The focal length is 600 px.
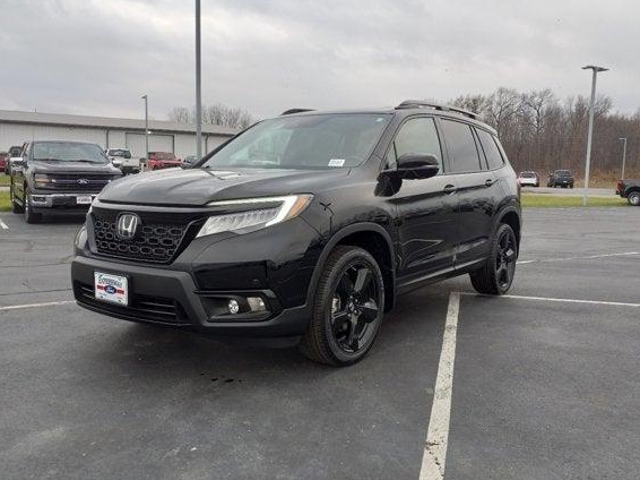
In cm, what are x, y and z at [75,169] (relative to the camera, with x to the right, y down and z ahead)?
(-507, -146, 1261)

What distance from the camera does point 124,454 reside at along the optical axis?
284 cm

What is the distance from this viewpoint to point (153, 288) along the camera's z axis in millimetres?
3493

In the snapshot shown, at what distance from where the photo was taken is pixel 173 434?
120 inches

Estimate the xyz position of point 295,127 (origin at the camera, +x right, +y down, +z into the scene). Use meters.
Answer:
(-0.20, -0.95, 5.11)

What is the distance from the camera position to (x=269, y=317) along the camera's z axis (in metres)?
3.49

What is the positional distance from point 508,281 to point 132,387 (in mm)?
4338

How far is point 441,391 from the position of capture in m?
3.66

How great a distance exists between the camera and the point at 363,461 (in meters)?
2.80

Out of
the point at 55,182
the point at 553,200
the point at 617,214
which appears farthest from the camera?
the point at 553,200

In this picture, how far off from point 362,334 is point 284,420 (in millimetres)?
1123

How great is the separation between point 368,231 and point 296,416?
4.67ft

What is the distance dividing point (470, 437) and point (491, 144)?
13.3 ft

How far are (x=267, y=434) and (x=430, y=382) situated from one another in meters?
1.22

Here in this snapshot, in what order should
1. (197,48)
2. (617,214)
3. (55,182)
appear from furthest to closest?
(617,214) → (197,48) → (55,182)

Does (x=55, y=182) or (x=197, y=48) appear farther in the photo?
(x=197, y=48)

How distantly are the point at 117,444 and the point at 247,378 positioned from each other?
1.05 metres

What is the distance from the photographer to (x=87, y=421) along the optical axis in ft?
10.4

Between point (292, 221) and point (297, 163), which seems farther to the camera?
point (297, 163)

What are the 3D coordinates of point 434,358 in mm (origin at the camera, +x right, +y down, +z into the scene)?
(817, 841, 4275)

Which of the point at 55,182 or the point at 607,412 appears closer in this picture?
the point at 607,412

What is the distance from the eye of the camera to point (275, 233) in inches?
137

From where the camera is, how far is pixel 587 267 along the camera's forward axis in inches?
340
